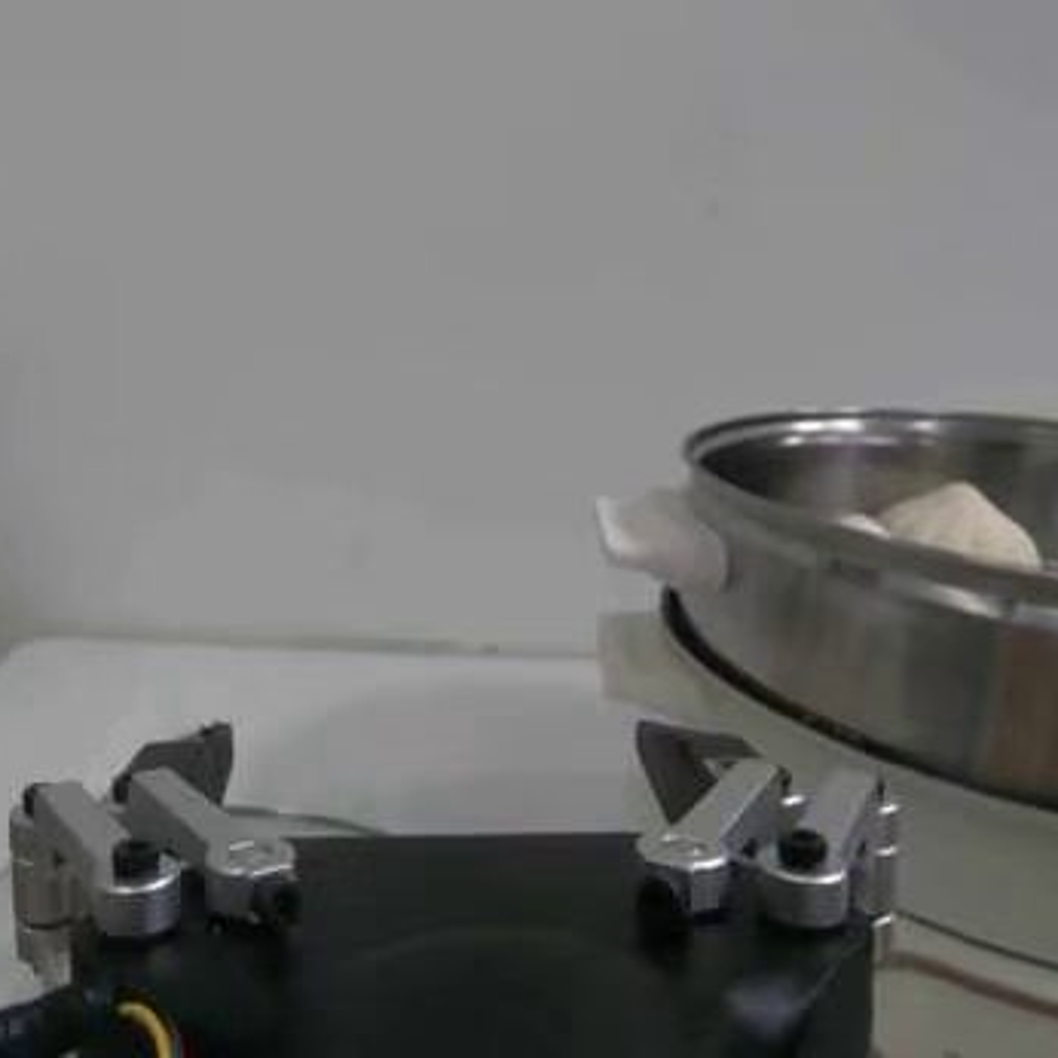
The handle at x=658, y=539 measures 4.4 centimetres across.
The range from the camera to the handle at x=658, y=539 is 39.2 centimetres.
